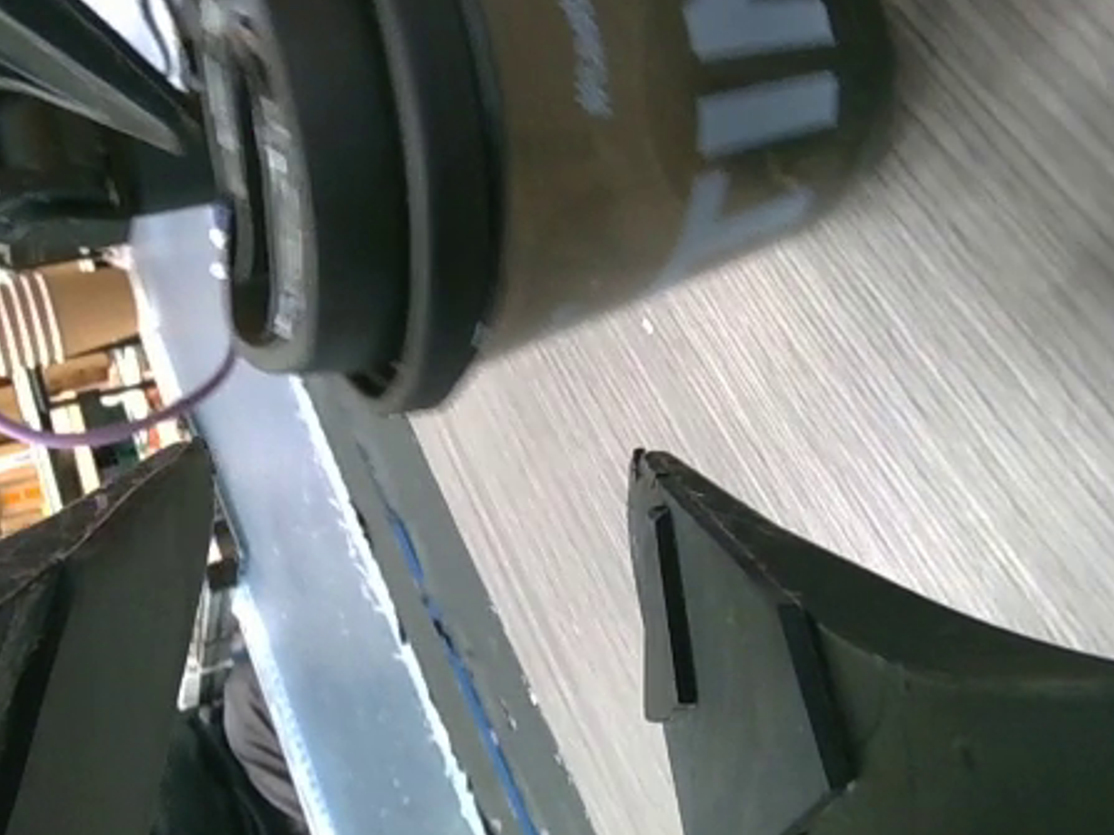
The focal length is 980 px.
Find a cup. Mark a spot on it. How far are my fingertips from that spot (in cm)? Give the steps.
Where the fingertips would meet: at (413, 466), depth ≈ 14.9 cm
Cup: at (509, 105), depth ≈ 12.7 cm
Ahead = object depth - fingertip depth = 12.7 - 14.9 = -2.2 cm
Right of the fingertips ≈ 1.3 cm
Down from the fingertips ≈ -4.9 cm
Total distance = sqrt(ahead^2 + right^2 + down^2) = sqrt((-2.2)^2 + 1.3^2 + (-4.9)^2) = 5.5 cm
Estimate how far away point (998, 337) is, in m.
0.167
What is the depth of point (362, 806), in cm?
64.7
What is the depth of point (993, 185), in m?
0.162
